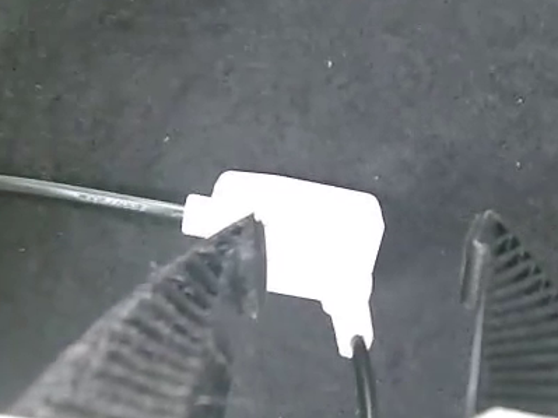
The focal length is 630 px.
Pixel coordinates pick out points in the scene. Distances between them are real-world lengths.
- Length of the straight line joining point (72,252) and point (105,179)? Use a full sentence.
- A string stretched from point (72,252) to point (105,179) would measure 2.5 cm.
- Is distance camera to point (516,264) smaller than 5 cm?
- nope
- How distant is point (195,101) from point (516,264)? Use a full sentence.
- A string stretched from point (516,264) to point (195,101) would measure 11.0 cm.
- Estimate how far from the lens point (455,109) is. Use a full sentence.
- Point (455,109) has a depth from the camera of 18.5 cm.
- Distance between point (455,109) and point (265,0) please
Use a full sentence.
- Taking depth into account, point (455,109) and point (265,0) are 6.4 cm apart.
- depth from camera for point (42,359)
Use a full sentence.
- The z-distance from the camera to point (42,359) is 21.0 cm.
